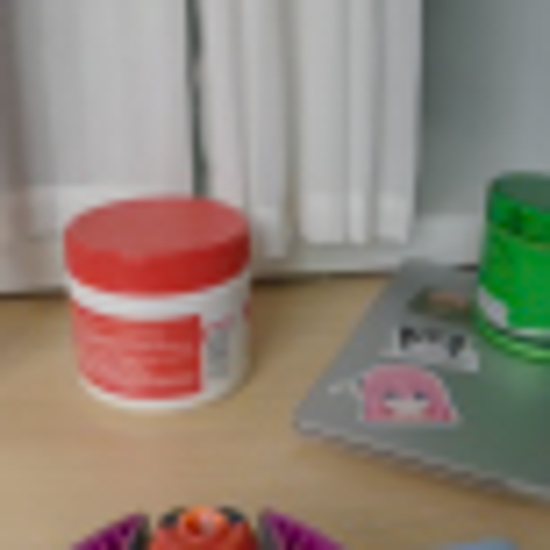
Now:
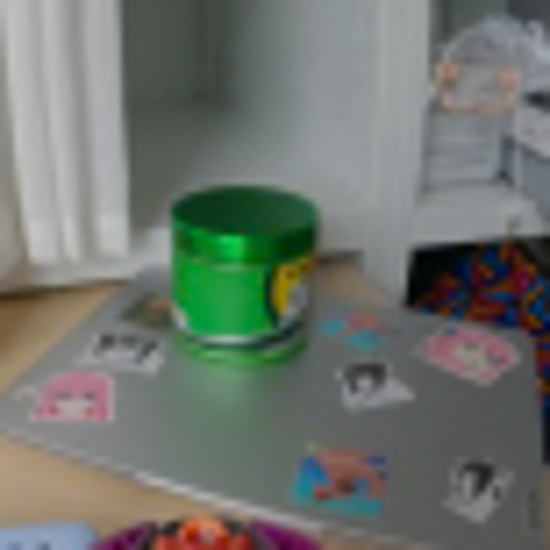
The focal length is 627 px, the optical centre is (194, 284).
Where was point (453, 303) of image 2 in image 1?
out of view
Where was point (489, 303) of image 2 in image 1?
out of view
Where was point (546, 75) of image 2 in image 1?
out of view
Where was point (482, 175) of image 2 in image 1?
out of view
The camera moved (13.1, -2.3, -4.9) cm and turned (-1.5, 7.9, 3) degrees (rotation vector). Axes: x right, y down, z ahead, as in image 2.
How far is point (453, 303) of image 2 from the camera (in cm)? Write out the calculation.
In image 1: out of view, so can't triangulate
Estimated depth ≈ 85.8 cm
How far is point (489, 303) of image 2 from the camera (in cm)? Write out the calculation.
In image 1: out of view, so can't triangulate
Estimated depth ≈ 82.1 cm
